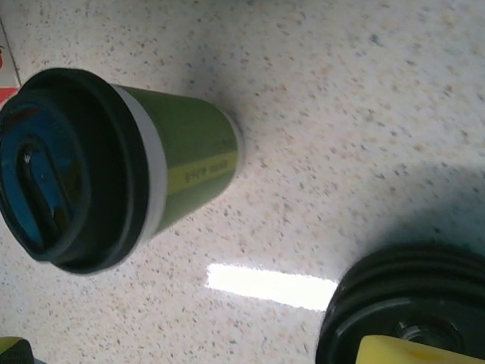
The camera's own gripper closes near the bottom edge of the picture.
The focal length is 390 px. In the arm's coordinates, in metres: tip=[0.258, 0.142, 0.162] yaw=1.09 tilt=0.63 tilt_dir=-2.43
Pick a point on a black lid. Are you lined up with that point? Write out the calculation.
Black lid: at (71, 177)
Going straight down, the gripper lands at: (345, 217)
Gap right in the image ≈ -0.073 m
Gap up in the image ≈ 0.033 m
Image right, in the arm's axes = (cos(yaw), sin(yaw)) = (cos(1.09), sin(1.09)) = (0.462, 0.887)
Image up, in the arm's axes = (-sin(yaw), cos(yaw)) = (-0.887, 0.462)
Move = gap right · image right + gap up · image up = -0.073 · (0.462, 0.887) + 0.033 · (-0.887, 0.462) = (-0.063, -0.050) m
New position = tip + move = (0.258, 0.142) + (-0.063, -0.050) = (0.195, 0.092) m
Distance to move = √((-0.063)² + (-0.050)²) = 0.080 m
Lined up (within 0.02 m)? 0.080 ≥ 0.02, so no
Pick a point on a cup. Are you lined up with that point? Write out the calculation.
Cup: at (99, 162)
Going straight down, the gripper lands at: (345, 217)
Gap right in the image ≈ -0.058 m
Gap up in the image ≈ 0.040 m
Image right, in the arm's axes = (cos(yaw), sin(yaw)) = (cos(1.09), sin(1.09)) = (0.462, 0.887)
Image up, in the arm's axes = (-sin(yaw), cos(yaw)) = (-0.887, 0.462)
Move = gap right · image right + gap up · image up = -0.058 · (0.462, 0.887) + 0.040 · (-0.887, 0.462) = (-0.062, -0.033) m
New position = tip + move = (0.258, 0.142) + (-0.062, -0.033) = (0.196, 0.109) m
Distance to move = √((-0.062)² + (-0.033)²) = 0.070 m
Lined up (within 0.02 m)? 0.070 ≥ 0.02, so no
